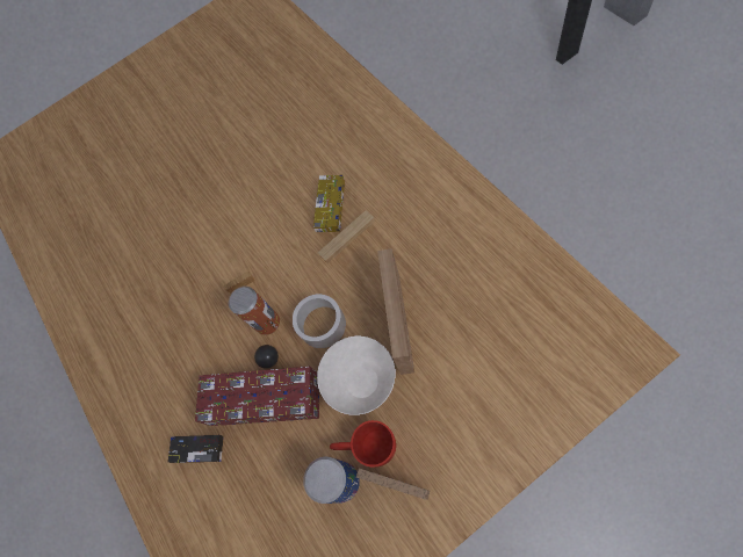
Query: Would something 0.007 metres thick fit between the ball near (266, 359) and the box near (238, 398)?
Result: Yes.
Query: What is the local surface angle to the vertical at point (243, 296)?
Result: 90°.
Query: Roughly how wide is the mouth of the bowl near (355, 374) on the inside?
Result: 0.134 metres.
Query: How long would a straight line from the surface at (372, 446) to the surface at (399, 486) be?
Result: 0.115 metres.
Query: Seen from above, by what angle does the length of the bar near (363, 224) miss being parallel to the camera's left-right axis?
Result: 42°.
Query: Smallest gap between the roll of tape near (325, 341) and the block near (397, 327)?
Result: 0.091 metres.
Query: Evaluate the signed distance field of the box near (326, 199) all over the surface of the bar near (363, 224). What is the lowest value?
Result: 0.011 metres.
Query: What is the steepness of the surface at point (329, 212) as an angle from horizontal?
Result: 0°.
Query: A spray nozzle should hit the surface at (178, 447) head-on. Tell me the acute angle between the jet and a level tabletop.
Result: 90°.
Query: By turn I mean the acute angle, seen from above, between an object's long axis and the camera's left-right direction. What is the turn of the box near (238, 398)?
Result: 2°.
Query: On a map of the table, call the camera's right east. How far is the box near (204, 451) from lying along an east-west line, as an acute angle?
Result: 1°.
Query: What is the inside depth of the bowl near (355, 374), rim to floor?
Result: 0.060 metres.
